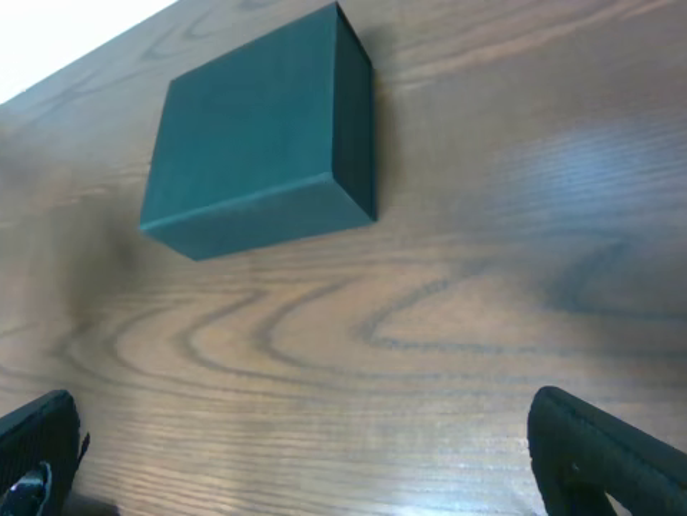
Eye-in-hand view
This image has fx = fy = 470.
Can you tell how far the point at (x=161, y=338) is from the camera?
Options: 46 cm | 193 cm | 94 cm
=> 46 cm
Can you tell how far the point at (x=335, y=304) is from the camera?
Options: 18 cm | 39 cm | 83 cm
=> 39 cm
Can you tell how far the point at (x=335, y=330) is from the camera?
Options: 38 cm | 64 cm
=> 38 cm
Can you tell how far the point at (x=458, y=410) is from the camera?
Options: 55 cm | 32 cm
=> 32 cm
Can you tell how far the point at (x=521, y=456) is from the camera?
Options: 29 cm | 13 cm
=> 29 cm
